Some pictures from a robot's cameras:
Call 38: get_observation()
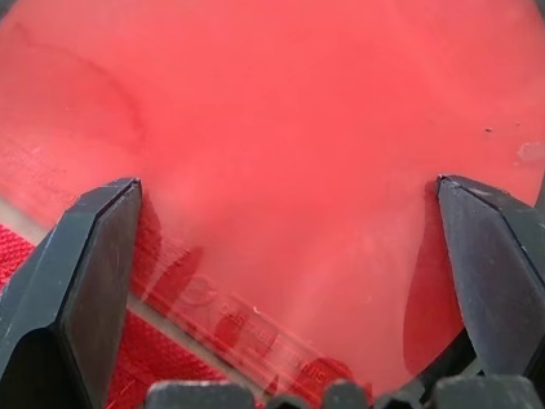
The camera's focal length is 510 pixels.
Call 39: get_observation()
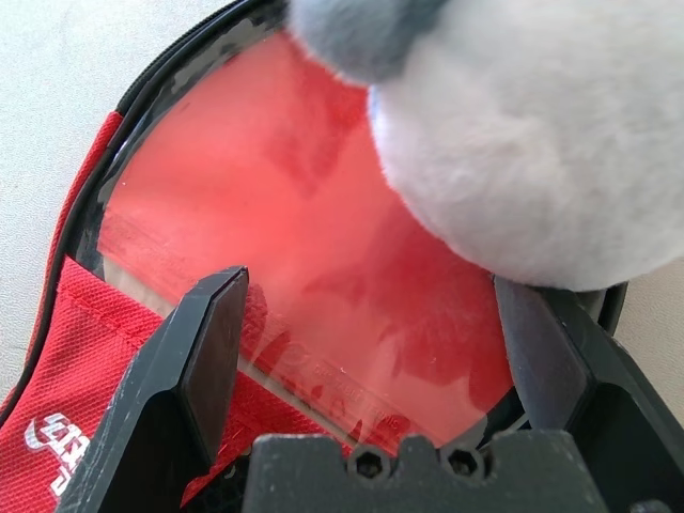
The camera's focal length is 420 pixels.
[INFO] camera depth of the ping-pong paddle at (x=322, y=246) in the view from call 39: 0.132 m
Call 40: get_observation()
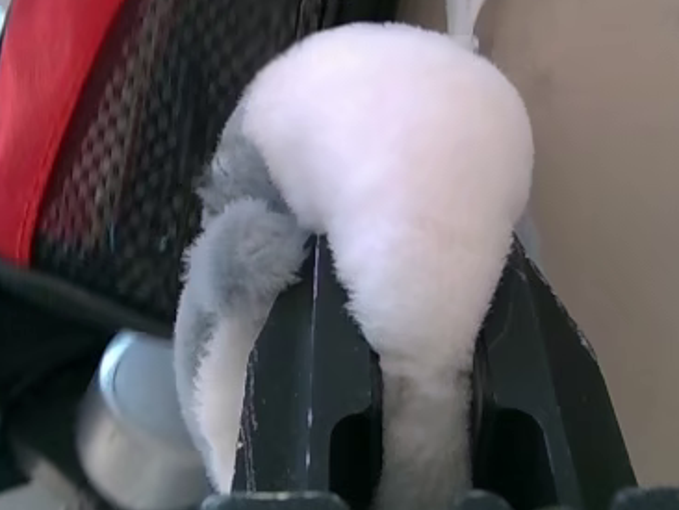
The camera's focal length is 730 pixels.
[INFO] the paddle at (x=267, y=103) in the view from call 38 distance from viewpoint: 0.135 m
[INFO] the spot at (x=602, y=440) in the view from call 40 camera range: 0.081 m
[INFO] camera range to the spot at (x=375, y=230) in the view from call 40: 0.095 m
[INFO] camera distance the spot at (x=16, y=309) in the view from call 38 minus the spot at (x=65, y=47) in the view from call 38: -0.064 m
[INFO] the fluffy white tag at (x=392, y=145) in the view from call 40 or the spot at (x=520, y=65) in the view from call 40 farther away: the spot at (x=520, y=65) in the view from call 40
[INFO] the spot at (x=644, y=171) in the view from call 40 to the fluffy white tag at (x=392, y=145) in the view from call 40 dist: 0.058 m
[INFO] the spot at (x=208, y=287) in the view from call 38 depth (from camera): 0.122 m
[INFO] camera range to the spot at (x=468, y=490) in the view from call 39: 0.054 m
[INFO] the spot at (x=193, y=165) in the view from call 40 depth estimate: 0.152 m
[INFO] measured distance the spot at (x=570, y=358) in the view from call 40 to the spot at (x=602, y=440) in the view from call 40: 0.012 m
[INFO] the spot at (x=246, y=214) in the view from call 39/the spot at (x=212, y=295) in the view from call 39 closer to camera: the spot at (x=212, y=295) in the view from call 39
